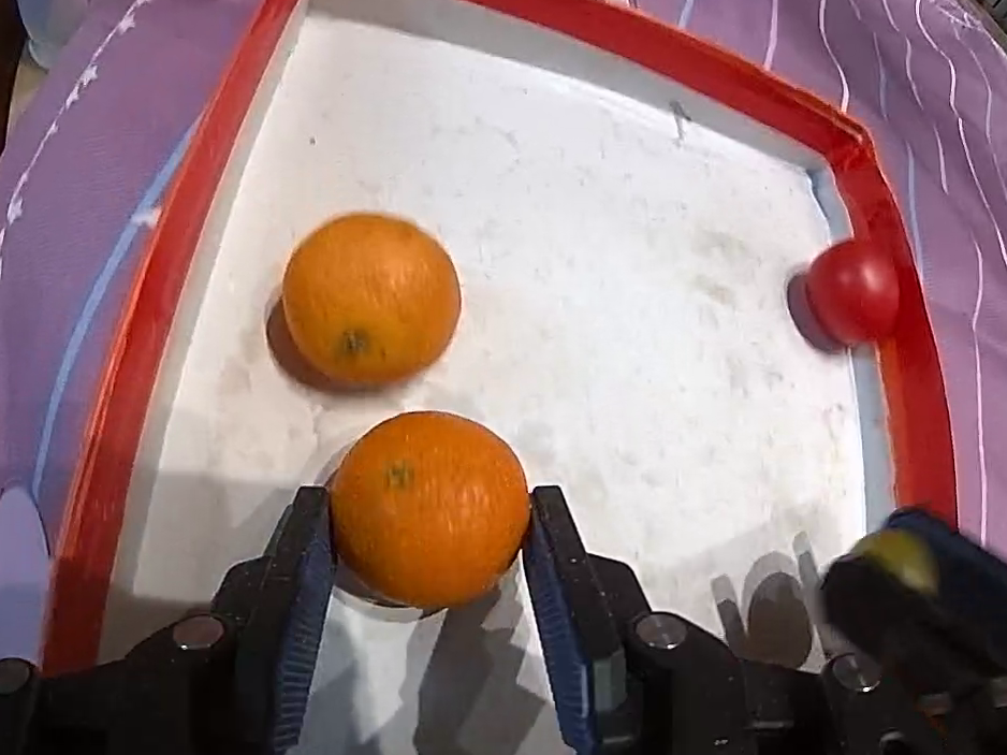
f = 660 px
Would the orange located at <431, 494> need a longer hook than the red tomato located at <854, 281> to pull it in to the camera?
no
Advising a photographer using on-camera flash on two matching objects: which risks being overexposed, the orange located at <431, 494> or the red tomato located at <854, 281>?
the orange
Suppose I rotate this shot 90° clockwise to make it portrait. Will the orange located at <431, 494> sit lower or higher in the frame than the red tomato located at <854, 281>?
higher
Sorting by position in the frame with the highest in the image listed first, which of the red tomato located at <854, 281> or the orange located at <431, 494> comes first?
the red tomato
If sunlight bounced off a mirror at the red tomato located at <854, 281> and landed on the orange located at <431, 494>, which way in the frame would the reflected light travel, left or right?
left
